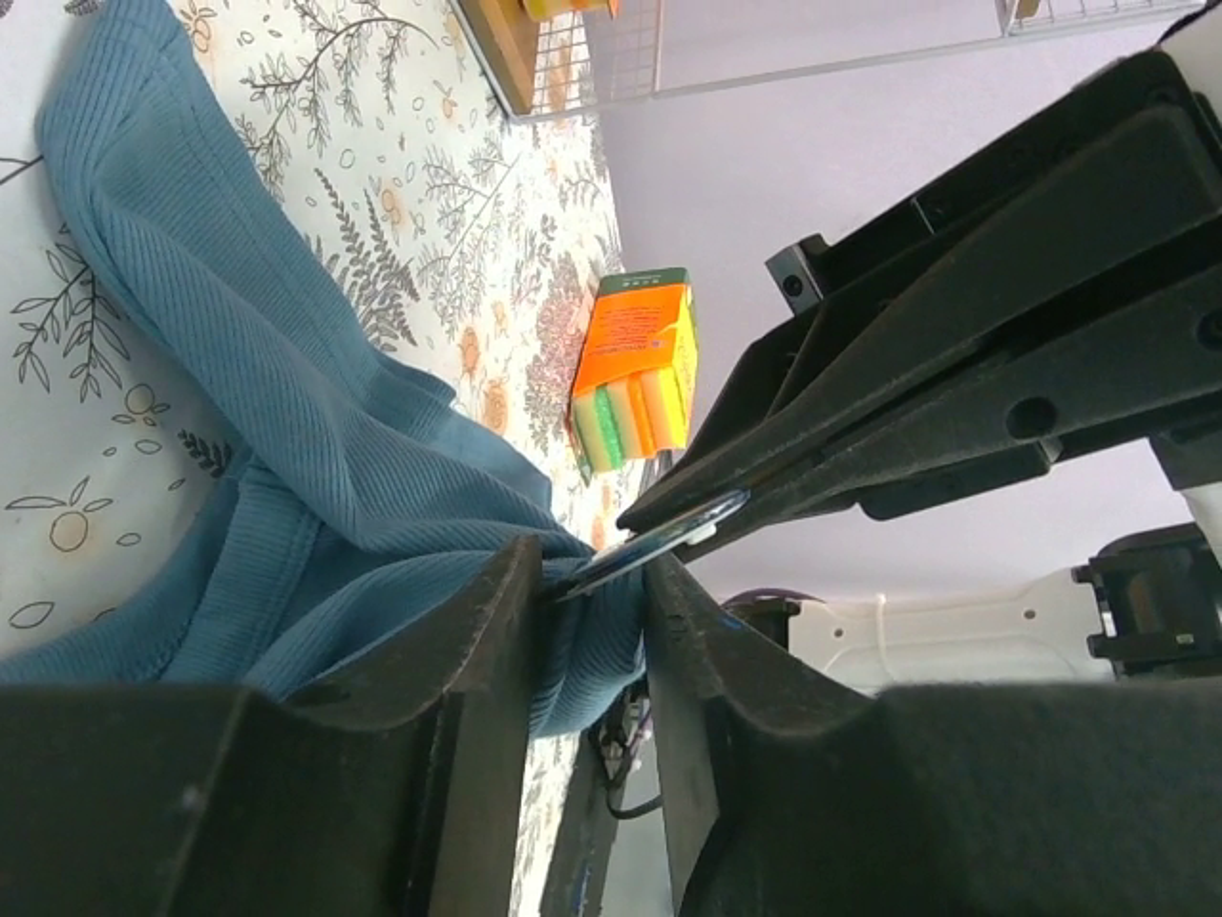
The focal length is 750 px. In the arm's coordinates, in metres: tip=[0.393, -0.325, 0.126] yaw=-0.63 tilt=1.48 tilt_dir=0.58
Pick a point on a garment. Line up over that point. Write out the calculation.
Garment: pixel (363, 501)
Where the gripper would land: (180, 574)
Error right in the image ~ 0.011 m
Error up in the image ~ 0.018 m
Image right, in the arm's axes = (cos(yaw), sin(yaw)) = (cos(-0.63), sin(-0.63)) = (0.808, -0.589)
Image up, in the arm's axes = (-sin(yaw), cos(yaw)) = (0.589, 0.808)
Move = error right * image right + error up * image up = 0.011 * (0.808, -0.589) + 0.018 * (0.589, 0.808) = (0.019, 0.008) m
New position = tip + move = (0.393, -0.325) + (0.019, 0.008) = (0.412, -0.317) m
Length of the move = sqrt(0.019**2 + 0.008**2) = 0.021 m
Lined up before moving (within 0.02 m)? 0.021 >= 0.02, so no
